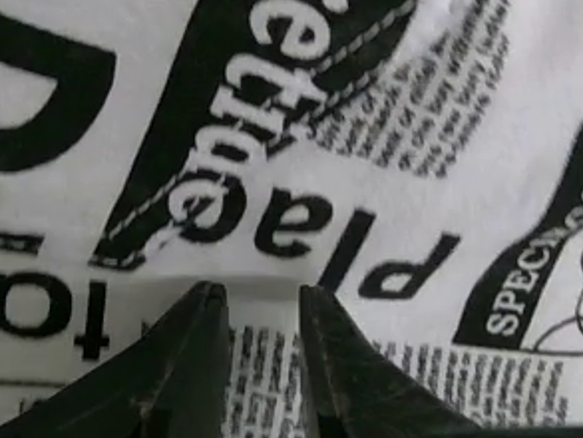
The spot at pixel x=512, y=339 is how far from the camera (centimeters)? The spot at pixel x=512, y=339 sits about 16.9 centimeters away.
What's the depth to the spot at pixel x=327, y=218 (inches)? 5.5 inches or so.
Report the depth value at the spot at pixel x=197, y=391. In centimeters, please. About 11.2 centimeters from the camera.
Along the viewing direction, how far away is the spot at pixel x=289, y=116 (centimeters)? Looks like 12.8 centimeters.
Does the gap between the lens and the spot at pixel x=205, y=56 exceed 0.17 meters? No.
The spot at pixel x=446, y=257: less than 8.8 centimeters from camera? No.
